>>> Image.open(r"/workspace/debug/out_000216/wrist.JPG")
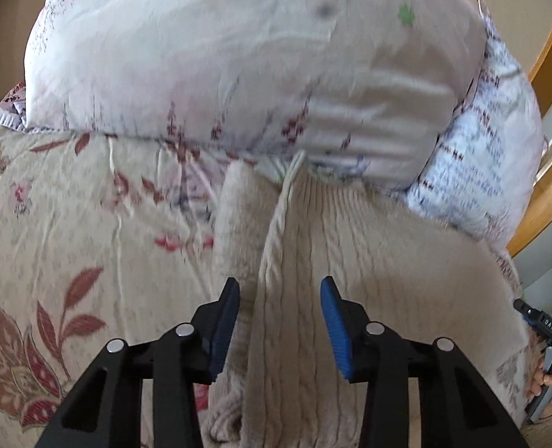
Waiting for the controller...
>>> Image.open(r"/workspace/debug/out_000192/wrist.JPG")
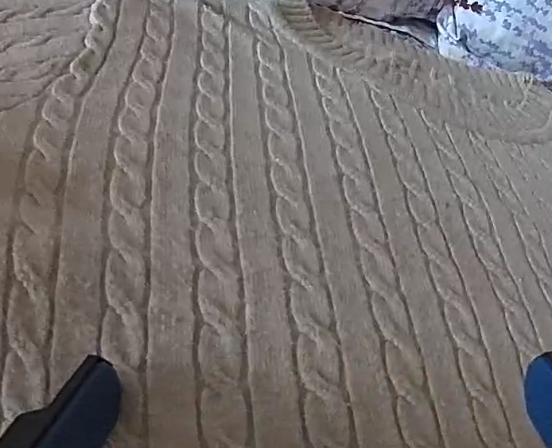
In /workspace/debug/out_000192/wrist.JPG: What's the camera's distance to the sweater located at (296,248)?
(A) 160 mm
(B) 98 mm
(A) 160 mm
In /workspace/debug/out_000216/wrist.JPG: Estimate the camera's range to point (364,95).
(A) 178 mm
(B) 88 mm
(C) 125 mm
(A) 178 mm
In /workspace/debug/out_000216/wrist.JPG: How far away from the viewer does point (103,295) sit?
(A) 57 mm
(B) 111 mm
(B) 111 mm
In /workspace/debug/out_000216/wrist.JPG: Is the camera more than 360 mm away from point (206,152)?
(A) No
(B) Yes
(A) No
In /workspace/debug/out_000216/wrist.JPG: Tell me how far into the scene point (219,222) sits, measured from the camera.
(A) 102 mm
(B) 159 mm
(B) 159 mm
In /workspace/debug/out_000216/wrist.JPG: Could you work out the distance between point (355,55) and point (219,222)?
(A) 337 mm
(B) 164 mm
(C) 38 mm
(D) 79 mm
(B) 164 mm
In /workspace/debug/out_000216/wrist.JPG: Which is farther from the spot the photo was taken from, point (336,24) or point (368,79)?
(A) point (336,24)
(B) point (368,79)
(B) point (368,79)
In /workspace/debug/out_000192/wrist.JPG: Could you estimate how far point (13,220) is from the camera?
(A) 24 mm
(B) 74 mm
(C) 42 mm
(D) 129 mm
(D) 129 mm
